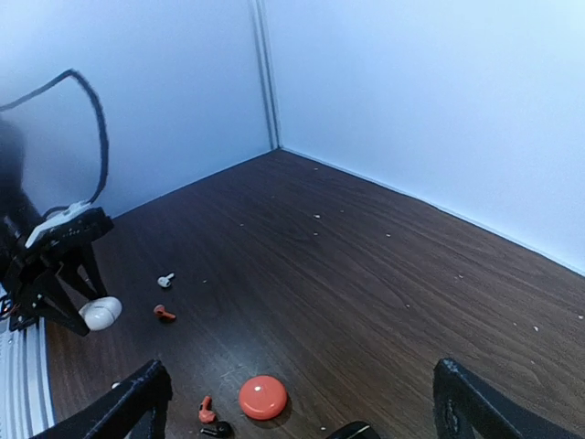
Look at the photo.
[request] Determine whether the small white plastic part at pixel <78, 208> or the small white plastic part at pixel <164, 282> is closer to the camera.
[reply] the small white plastic part at pixel <78, 208>
